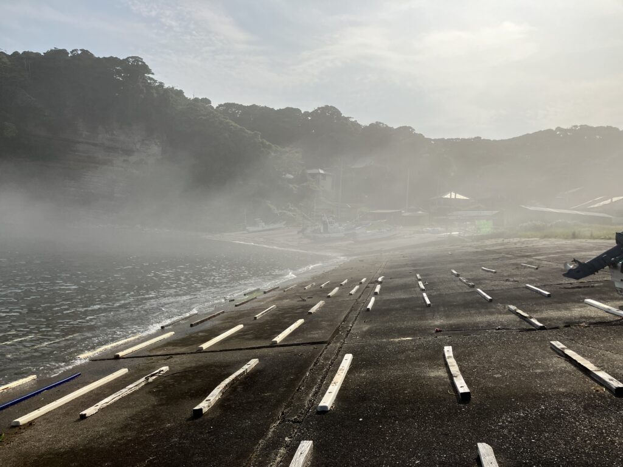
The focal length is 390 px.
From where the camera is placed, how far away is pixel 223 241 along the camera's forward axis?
72188 mm

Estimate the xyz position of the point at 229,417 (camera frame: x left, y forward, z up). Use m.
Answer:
(1.35, 6.34, -3.02)

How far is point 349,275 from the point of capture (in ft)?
90.3

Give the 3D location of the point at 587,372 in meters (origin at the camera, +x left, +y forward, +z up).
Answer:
(-4.62, 6.46, -2.33)

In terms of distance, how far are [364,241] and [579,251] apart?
4282cm

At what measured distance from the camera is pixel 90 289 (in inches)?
1067

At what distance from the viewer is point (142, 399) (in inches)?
297

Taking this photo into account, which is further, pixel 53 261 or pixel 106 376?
pixel 53 261

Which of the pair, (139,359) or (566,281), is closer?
(139,359)

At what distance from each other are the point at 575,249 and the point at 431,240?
110 ft

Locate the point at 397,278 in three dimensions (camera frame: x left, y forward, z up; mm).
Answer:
(-5020, 22484, -2608)

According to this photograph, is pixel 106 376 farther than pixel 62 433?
Yes

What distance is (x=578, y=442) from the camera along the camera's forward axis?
471 centimetres

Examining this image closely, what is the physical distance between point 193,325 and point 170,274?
20.1 m

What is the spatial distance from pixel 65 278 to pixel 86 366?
77.2 ft

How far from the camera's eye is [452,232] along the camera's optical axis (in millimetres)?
70062

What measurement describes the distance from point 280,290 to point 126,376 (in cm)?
1510

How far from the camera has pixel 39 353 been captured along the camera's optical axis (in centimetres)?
1397

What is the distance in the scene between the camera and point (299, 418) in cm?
603

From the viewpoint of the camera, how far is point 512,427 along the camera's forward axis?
5.18 m

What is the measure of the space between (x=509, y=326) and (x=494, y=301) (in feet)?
11.1

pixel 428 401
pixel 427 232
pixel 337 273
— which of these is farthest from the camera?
pixel 427 232

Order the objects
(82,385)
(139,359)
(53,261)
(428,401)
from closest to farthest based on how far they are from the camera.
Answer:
(428,401) → (82,385) → (139,359) → (53,261)
